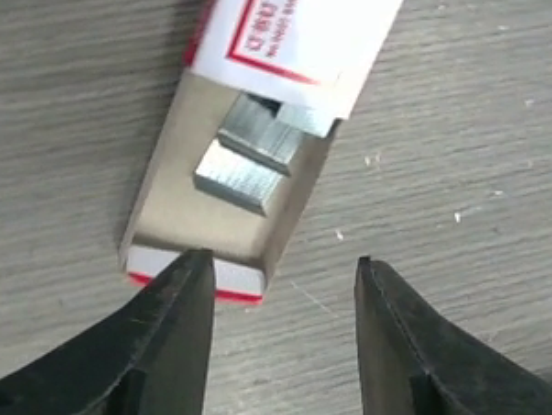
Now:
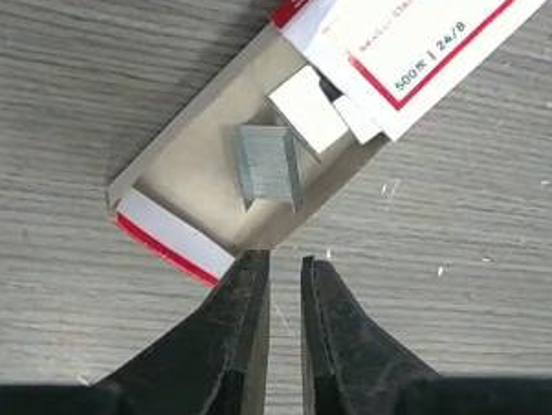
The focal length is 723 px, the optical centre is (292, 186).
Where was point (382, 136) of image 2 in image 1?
[337, 121]
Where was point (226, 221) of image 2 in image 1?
[237, 241]
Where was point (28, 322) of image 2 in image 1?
hidden
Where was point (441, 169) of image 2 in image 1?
[416, 125]
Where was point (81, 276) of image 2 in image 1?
hidden
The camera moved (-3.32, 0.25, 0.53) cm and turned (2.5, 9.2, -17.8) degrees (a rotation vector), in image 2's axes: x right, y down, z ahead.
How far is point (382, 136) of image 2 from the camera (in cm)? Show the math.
In image 1: (337, 121)
Lens distortion: small
With the camera's turn undone = (337, 121) rotated by (-2.5, -9.2, 17.8) degrees = (235, 151)
Parallax in x = 235 - 382 = -147 px
Pixels from centre = 235 - 292 = -57 px
Depth = (focal length × move right - pixels from centre × move ahead) / parallax = (723 × (-3.32) - (-57) × 0.53) / (-147) = (-2400.36 - (-30.21)) / (-147) = -2370.15 / (-147) = 16.1 cm
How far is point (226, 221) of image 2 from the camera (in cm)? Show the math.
In image 1: (237, 241)
Lens distortion: small
With the camera's turn undone = (237, 241) rotated by (-2.5, -9.2, 17.8) degrees = (99, 236)
Parallax in x = 99 - 226 = -127 px
Pixels from centre = 99 - 292 = -193 px
Depth = (focal length × move right - pixels from centre × move ahead) / parallax = (723 × (-3.32) - (-193) × 0.53) / (-127) = (-2400.36 - (-102.29)) / (-127) = -2298.07 / (-127) = 18.1 cm
